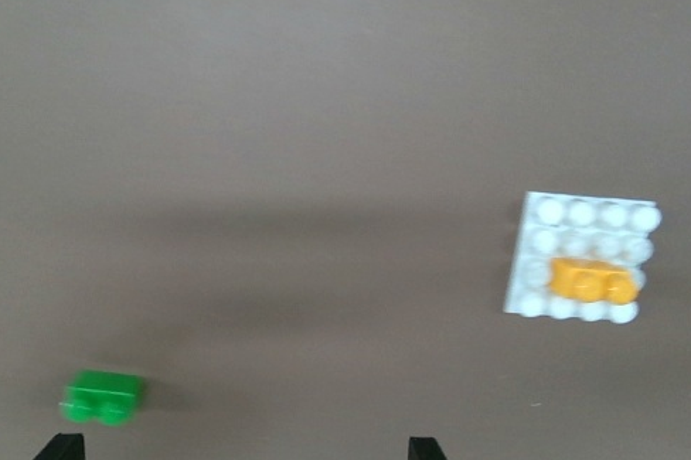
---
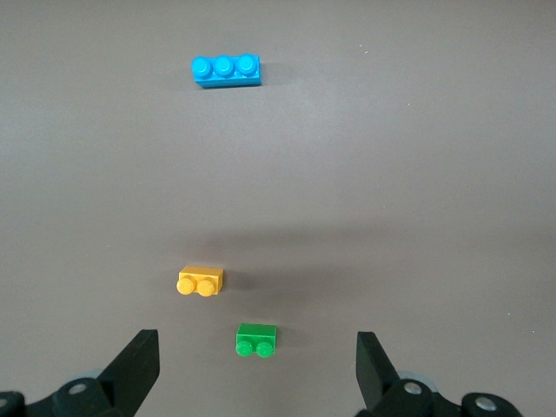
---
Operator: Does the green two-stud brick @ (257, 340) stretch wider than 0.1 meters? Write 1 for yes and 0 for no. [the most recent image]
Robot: 0
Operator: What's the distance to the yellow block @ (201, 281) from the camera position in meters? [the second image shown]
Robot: Maybe 0.510 meters.
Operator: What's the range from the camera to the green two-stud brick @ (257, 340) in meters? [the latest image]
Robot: The camera is 0.531 meters from the green two-stud brick @ (257, 340).
